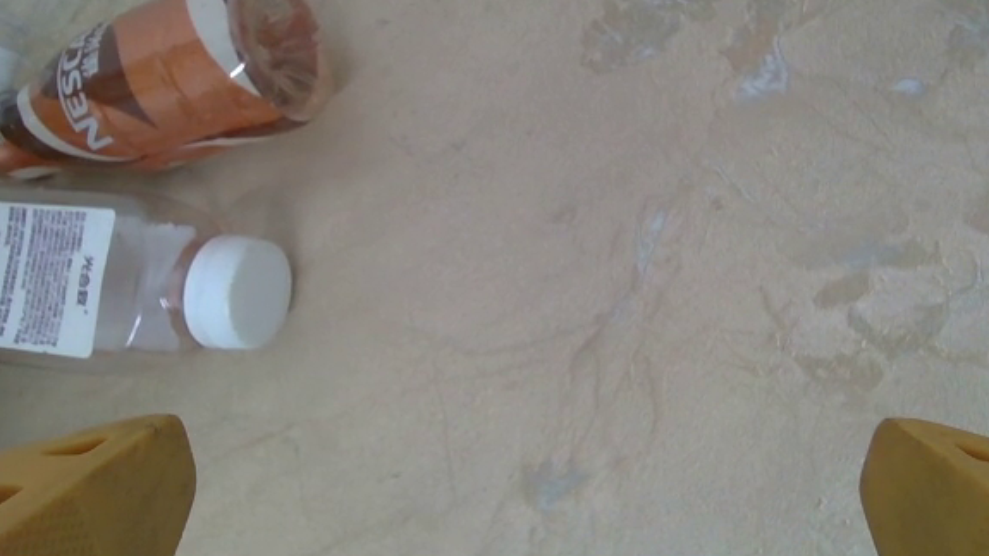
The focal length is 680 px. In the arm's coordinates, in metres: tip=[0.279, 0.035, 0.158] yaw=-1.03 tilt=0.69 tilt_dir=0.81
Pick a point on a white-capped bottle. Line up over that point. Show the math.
White-capped bottle: pixel (131, 288)
Where the gripper would land: (619, 385)
Gap right in the image ≈ -0.164 m
Gap up in the image ≈ 0.032 m
Image right, in the arm's axes = (cos(yaw), sin(yaw)) = (cos(-1.03), sin(-1.03)) = (0.515, -0.857)
Image up, in the arm's axes = (-sin(yaw), cos(yaw)) = (0.857, 0.515)
Move = gap right × image right + gap up × image up = -0.164 × (0.515, -0.857) + 0.032 × (0.857, 0.515) = (-0.057, 0.157) m
Target = tip + move = (0.279, 0.035) + (-0.057, 0.157) = (0.222, 0.192) m
Distance to move = √((-0.057)² + 0.157²) = 0.167 m
Already lined up (within 0.02 m)? 0.167 ≥ 0.02, so no
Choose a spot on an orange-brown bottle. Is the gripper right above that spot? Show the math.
Orange-brown bottle: pixel (140, 98)
Where the gripper would land: (619, 385)
Gap right in the image ≈ -0.152 m
Gap up in the image ≈ 0.093 m
Image right, in the arm's axes = (cos(yaw), sin(yaw)) = (cos(-1.03), sin(-1.03)) = (0.515, -0.857)
Image up, in the arm's axes = (-sin(yaw), cos(yaw)) = (0.857, 0.515)
Move = gap right × image right + gap up × image up = -0.152 × (0.515, -0.857) + 0.093 × (0.857, 0.515) = (0.001, 0.178) m
Target = tip + move = (0.279, 0.035) + (0.001, 0.178) = (0.280, 0.213) m
Distance to move = √(0.001² + 0.178²) = 0.178 m
Lined up (within 0.02 m)? 0.178 ≥ 0.02, so no
